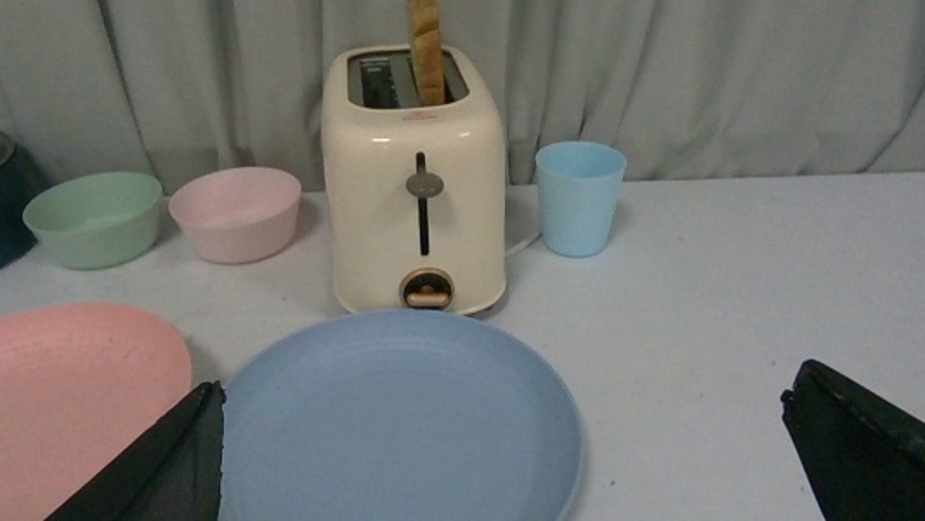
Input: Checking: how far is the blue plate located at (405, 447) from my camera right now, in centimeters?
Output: Somewhere near 42.8 cm.
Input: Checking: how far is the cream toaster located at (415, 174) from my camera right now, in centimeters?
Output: Somewhere near 46.1 cm.
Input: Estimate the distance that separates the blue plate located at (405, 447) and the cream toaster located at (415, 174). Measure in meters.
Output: About 0.175 m.
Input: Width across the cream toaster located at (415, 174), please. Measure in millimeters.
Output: I'd estimate 129 mm.
